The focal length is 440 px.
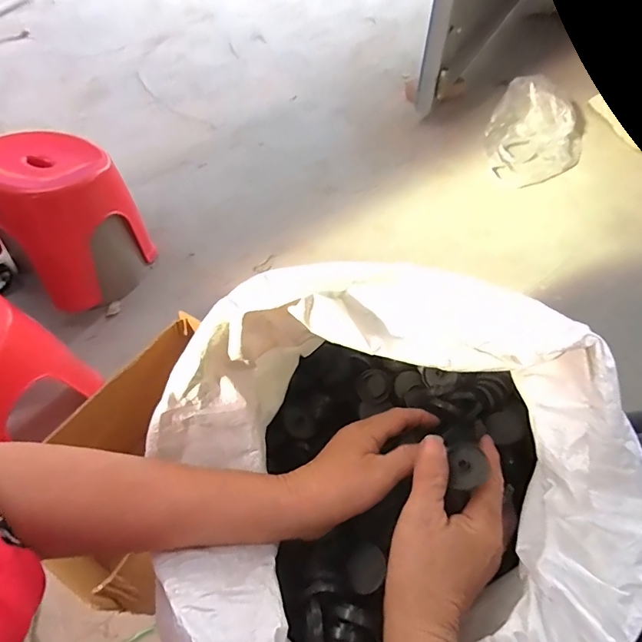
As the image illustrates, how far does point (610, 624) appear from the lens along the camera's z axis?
0.763ft

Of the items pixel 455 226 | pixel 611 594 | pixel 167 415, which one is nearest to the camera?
pixel 611 594

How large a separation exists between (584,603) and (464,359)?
150 mm

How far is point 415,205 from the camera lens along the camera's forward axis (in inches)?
53.03

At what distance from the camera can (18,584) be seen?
24.5 centimetres

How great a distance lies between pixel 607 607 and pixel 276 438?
25.8 cm

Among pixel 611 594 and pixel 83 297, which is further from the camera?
pixel 83 297

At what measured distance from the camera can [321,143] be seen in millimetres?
1638

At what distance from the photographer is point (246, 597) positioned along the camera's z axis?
0.276 meters

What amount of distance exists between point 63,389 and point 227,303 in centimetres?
70.1

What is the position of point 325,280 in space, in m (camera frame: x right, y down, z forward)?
(0.003, -0.028, 0.307)

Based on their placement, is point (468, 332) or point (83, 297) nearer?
point (468, 332)

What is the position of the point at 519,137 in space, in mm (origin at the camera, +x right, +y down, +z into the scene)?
(688, -635, 1518)

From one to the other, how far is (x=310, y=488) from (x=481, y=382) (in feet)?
0.664

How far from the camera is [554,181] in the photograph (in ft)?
4.656

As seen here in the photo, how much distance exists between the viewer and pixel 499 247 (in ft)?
4.128

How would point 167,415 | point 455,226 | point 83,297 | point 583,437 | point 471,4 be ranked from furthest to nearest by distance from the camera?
point 471,4 > point 455,226 > point 83,297 > point 167,415 > point 583,437

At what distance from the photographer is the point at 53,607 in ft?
2.311

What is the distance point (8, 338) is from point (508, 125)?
158.9 centimetres

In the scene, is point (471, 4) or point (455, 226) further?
point (471, 4)

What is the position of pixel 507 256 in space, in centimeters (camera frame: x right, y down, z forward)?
(52.4, -18.0, 123.3)

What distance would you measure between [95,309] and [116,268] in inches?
4.92

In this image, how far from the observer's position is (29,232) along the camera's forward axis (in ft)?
3.153
